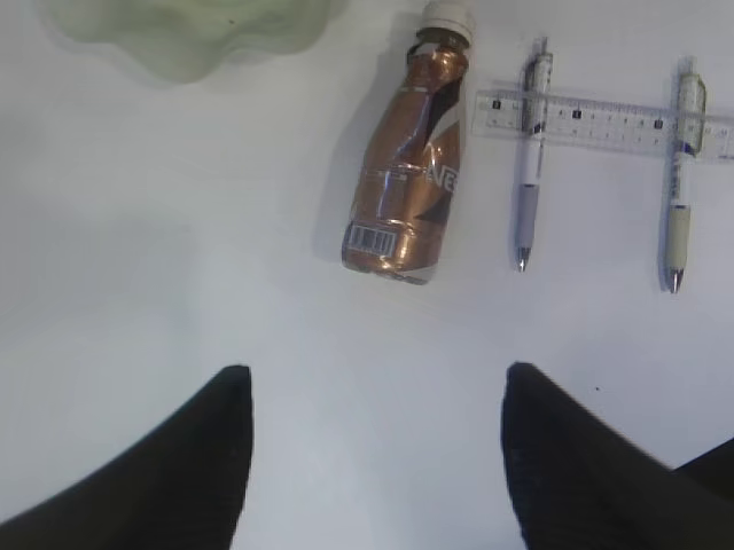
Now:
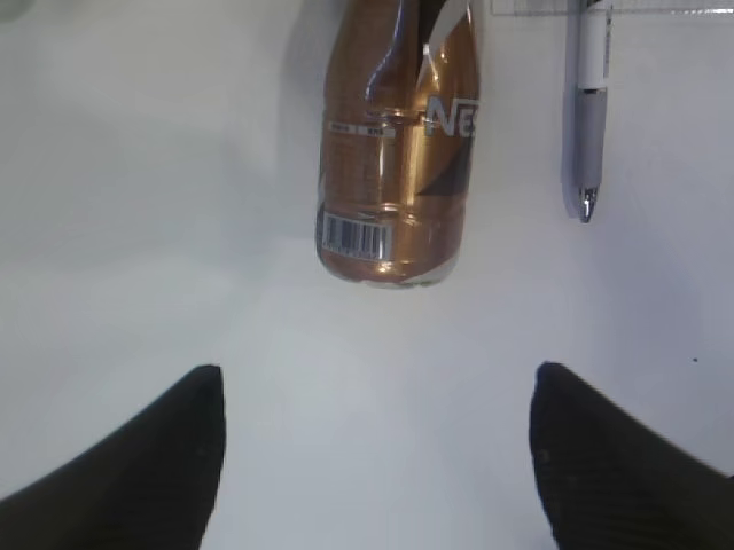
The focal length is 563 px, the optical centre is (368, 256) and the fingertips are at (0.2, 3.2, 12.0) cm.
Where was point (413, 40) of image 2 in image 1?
[423, 129]
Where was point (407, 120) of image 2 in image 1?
[414, 171]
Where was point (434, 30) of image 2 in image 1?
[436, 126]
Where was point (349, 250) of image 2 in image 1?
[366, 247]
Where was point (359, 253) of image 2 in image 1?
[372, 250]
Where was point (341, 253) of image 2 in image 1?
[360, 250]
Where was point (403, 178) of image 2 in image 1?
[407, 205]
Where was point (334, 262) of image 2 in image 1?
[353, 258]
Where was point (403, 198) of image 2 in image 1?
[406, 218]
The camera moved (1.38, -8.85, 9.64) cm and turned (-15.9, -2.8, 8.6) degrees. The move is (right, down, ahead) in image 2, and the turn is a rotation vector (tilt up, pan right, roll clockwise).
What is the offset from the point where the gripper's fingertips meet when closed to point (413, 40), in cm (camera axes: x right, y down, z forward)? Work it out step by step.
Same point in image 1: (423, 129)
Lens distortion: small
With the camera's turn undone = (423, 129) rotated by (15.9, 2.8, -8.6) degrees = (424, -62)
Disparity in y = -62 − 40 = -102 px
Pixels from centre = -62 − 256 = -318 px
Depth = (focal length × move down − pixels from centre × move ahead) ÷ disparity = (563 × (-8.85) − (-318) × 9.64) ÷ (-102) = (-4982.55 − (-3065.52)) ÷ (-102) = -1917.03 ÷ (-102) = 18.8 cm
Right of the camera = (x − centre x) × depth ÷ focal length = (413 − 368) × 18.8 ÷ 563 = 1.5 cm
Down from the camera = (y − centre y) × depth ÷ focal length = (40 − 256) × 18.8 ÷ 563 = -7.2 cm
Offset = (right, down, depth) − fingertips = (1.5, -7.2, 18.8) − (0.2, 3.2, 12.0) = (1.3, -10.4, 6.8) cm
Between the fingers? no
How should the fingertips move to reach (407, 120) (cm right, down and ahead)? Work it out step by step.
Same point in image 1: (414, 171)
Lens distortion: small
With the camera's turn undone = (414, 171) rotated by (15.9, 2.8, -8.6) degrees = (420, -10)
Disparity in y = -10 − 120 = -130 px
Pixels from centre = -10 − 256 = -266 px
Depth = (focal length × move down − pixels from centre × move ahead) ÷ disparity = (563 × (-8.85) − (-266) × 9.64) ÷ (-130) = (-4982.55 − (-2564.24)) ÷ (-130) = -2418.31 ÷ (-130) = 18.6 cm
Right of the camera = (x − centre x) × depth ÷ focal length = (407 − 368) × 18.6 ÷ 563 = 1.3 cm
Down from the camera = (y − centre y) × depth ÷ focal length = (120 − 256) × 18.6 ÷ 563 = -4.5 cm
Offset = (right, down, depth) − fingertips = (1.3, -4.5, 18.6) − (0.2, 3.2, 12.0) = (1.1, -7.7, 6.6) cm
Between the fingers? no
